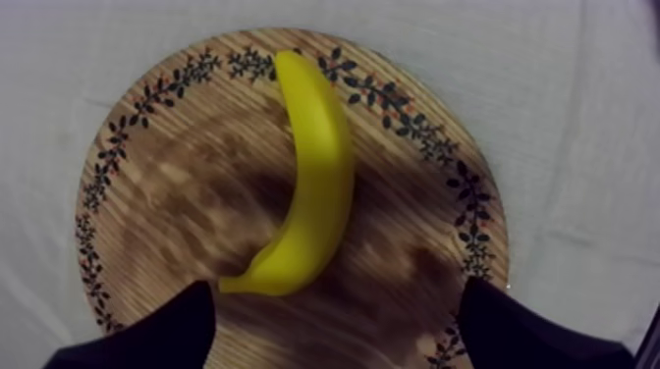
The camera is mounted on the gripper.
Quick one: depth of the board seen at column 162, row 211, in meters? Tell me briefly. 0.257 m.
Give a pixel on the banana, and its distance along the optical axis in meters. column 319, row 172, 0.214 m
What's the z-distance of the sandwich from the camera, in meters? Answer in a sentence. I can't answer that: there isn't a sandwich in the photo.
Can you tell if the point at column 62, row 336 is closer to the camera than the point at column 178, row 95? No
